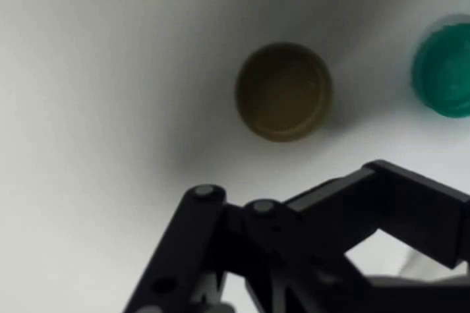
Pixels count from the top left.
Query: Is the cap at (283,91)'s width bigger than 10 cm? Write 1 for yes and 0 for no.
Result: 0
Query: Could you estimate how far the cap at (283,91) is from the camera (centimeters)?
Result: roughly 18.7 cm
